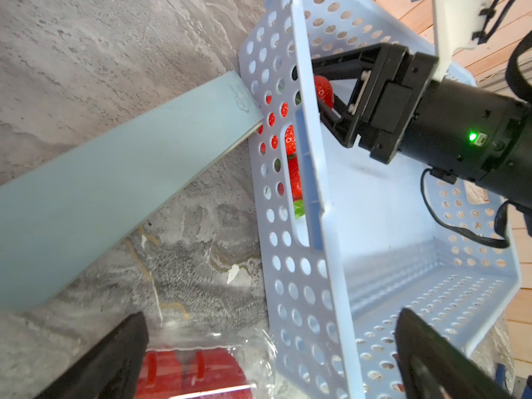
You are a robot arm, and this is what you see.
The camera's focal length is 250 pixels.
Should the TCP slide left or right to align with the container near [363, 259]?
right

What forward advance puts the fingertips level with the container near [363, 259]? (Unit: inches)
5.3 in

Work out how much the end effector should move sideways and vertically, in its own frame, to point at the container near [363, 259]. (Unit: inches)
right 3.8 in, then down 4.0 in

